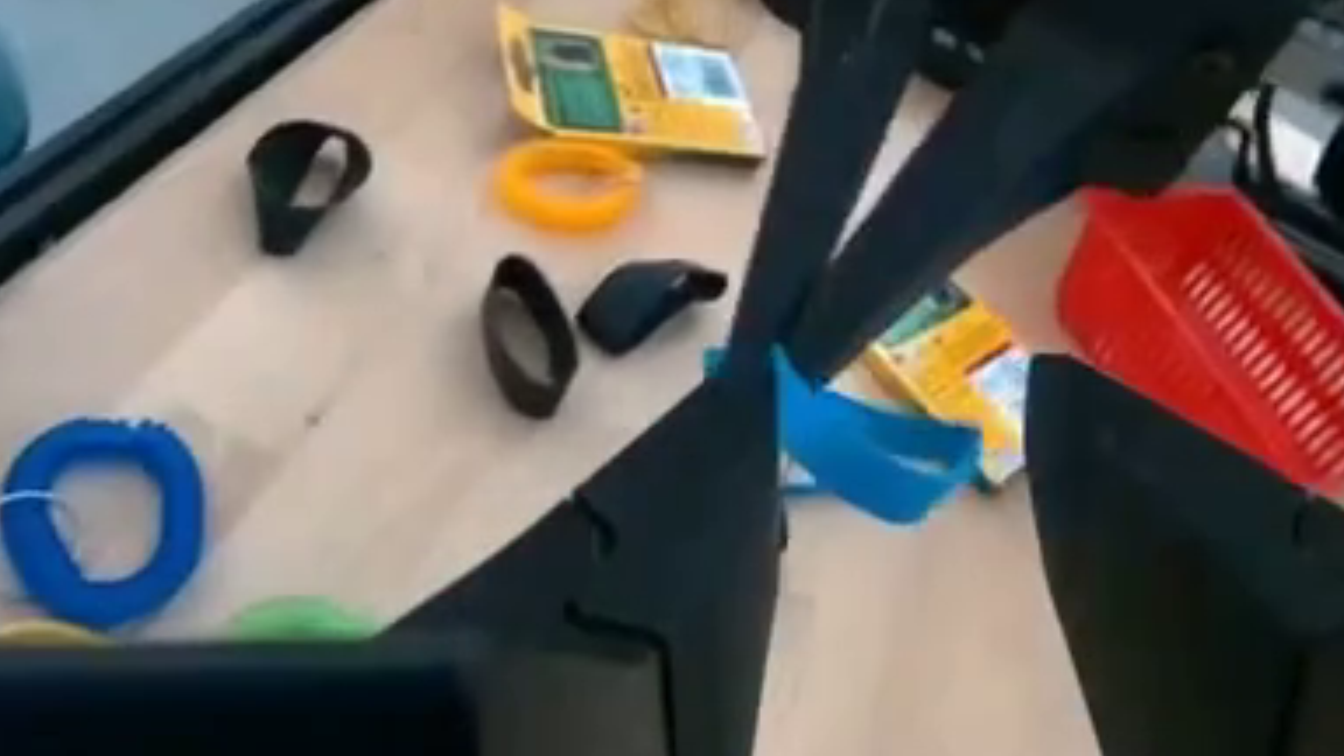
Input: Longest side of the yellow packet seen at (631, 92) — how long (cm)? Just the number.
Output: 11.1
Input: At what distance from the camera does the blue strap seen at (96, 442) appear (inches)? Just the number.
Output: 11.5
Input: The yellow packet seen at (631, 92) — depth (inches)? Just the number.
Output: 19.0
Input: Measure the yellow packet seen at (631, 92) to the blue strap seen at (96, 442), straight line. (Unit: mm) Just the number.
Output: 247
